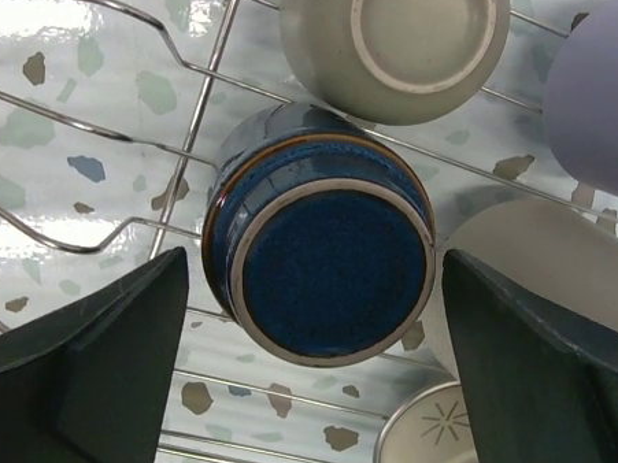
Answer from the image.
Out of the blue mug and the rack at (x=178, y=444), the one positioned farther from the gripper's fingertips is the rack.
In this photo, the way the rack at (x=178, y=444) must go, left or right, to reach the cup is right.
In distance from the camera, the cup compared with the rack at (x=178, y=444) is closer.
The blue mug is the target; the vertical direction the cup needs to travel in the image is down.
